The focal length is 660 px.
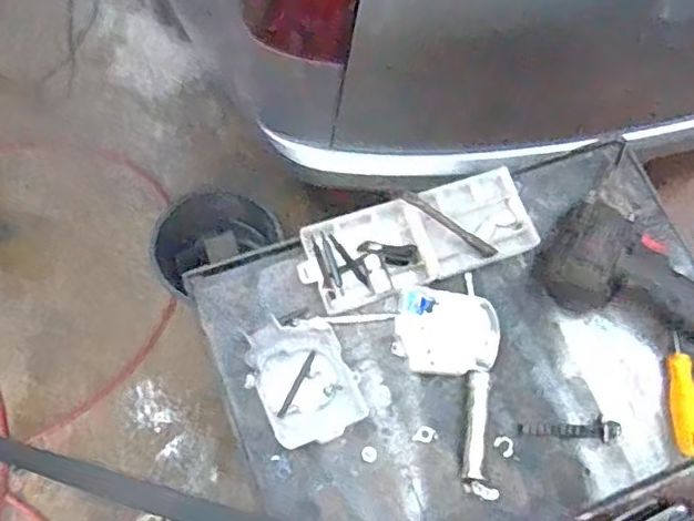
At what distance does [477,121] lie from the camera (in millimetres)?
1328

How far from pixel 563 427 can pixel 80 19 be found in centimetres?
168.3

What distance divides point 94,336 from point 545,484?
1.128 meters

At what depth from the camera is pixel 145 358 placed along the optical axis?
55.72 inches

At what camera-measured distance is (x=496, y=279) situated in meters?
0.635

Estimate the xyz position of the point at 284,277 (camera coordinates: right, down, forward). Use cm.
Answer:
(-5.9, 1.6, 61.9)

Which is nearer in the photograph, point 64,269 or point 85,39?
point 64,269

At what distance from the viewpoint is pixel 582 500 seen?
0.563 meters

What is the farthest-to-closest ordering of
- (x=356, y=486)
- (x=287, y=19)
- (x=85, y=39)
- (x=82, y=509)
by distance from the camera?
(x=85, y=39)
(x=82, y=509)
(x=287, y=19)
(x=356, y=486)

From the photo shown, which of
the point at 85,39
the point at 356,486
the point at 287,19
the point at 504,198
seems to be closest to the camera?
the point at 356,486

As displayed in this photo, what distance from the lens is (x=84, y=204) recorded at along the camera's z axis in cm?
153.8

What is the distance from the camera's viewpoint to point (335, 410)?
0.574 metres

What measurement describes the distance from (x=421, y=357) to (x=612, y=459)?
0.189 m

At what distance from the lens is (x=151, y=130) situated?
1617mm

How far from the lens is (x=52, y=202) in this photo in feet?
5.019

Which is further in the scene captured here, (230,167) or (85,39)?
(85,39)

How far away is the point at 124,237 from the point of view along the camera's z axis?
4.962 ft

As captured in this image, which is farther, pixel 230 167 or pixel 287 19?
pixel 230 167

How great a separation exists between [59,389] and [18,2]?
3.609 feet

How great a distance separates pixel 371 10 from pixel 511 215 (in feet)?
2.277

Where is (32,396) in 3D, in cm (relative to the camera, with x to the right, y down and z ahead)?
(-65.0, 28.1, 136.8)

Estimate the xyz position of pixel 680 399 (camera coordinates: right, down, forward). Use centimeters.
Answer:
(29.7, 12.4, 58.9)

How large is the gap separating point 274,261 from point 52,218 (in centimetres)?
107.5
